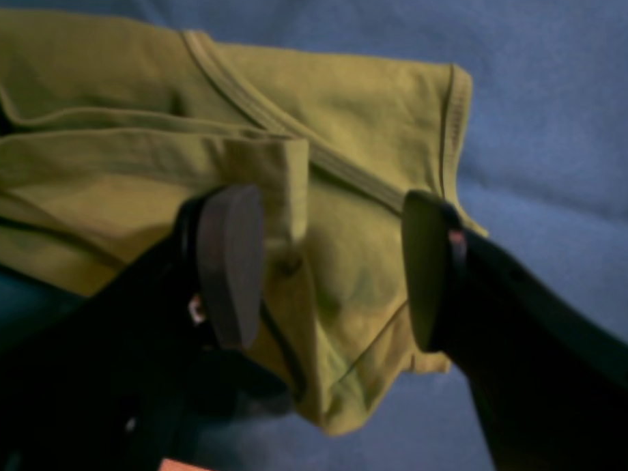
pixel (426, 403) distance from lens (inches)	7
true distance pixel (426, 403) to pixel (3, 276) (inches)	8
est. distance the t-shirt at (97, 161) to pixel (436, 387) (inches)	7
